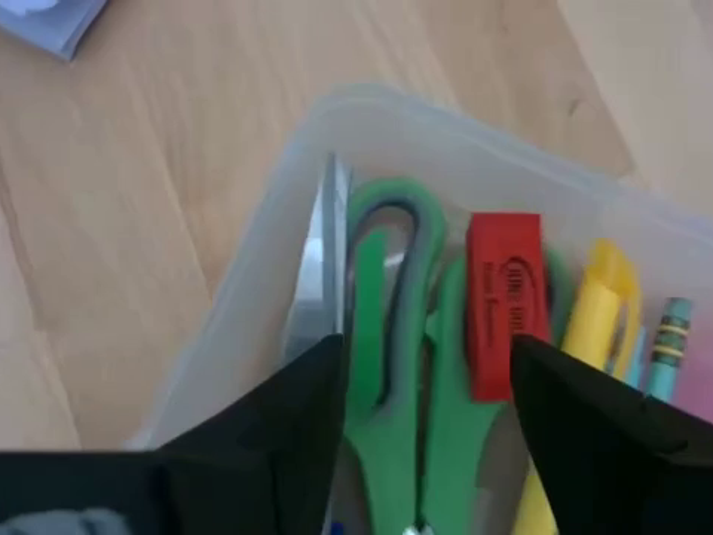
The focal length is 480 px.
From the viewpoint of this photo, the green scissors located at (401, 321) is 12.8 cm away.
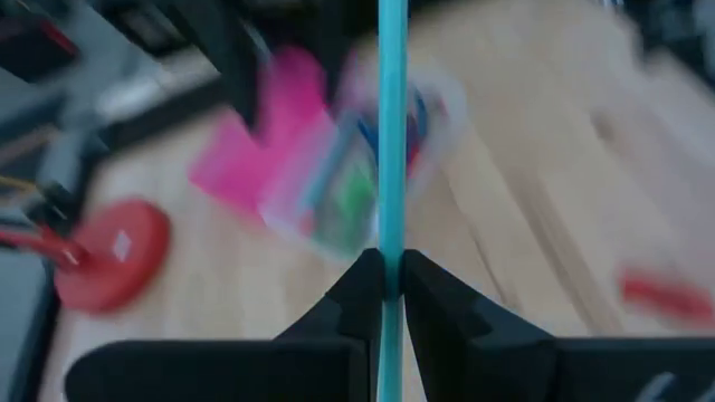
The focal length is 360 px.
From the viewpoint of this photo, the teal pen located at (390, 223) is 10.0 cm away.
